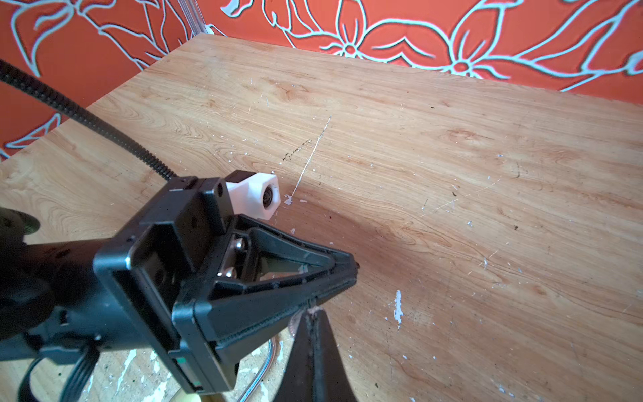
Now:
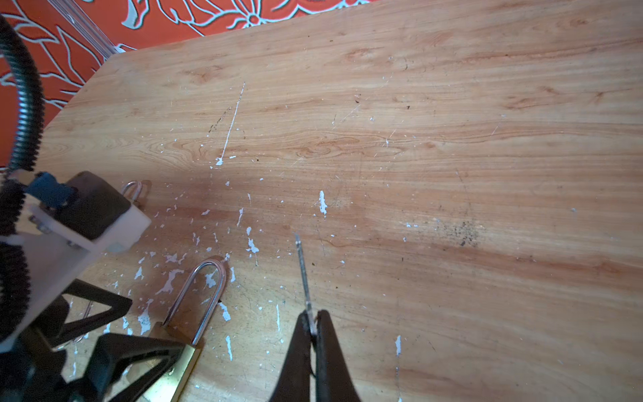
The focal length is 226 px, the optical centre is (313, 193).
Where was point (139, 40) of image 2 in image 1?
[231, 28]
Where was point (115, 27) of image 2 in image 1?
[213, 9]
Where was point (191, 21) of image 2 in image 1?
[287, 29]
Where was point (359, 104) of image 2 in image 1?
[456, 198]
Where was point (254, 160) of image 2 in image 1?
[326, 216]
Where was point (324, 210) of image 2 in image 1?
[398, 318]
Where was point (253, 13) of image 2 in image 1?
[352, 44]
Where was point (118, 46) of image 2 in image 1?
[208, 26]
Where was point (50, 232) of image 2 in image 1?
moved
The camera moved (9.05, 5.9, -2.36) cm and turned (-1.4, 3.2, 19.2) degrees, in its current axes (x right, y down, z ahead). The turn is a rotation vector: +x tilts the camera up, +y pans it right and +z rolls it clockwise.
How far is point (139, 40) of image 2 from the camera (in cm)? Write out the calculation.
In image 1: (231, 28)
Lens distortion: small, but non-square pixels can throw off triangulation
Depth ~ 65.2 cm
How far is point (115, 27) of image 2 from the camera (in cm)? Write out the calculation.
In image 1: (213, 9)
Lens distortion: small, but non-square pixels can throw off triangulation
Depth ~ 63.5 cm
